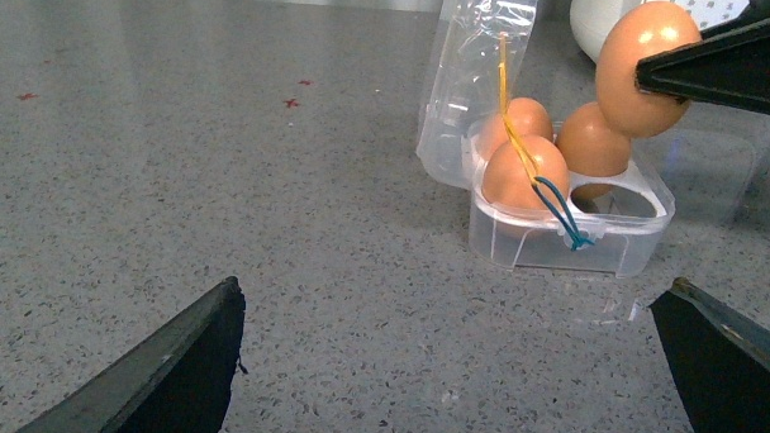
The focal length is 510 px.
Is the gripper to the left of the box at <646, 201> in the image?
yes

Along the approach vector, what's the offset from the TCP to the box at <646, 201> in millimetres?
159 millimeters

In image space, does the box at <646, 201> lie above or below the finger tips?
above

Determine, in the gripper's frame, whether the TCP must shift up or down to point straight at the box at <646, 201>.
down

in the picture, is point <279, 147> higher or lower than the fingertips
higher

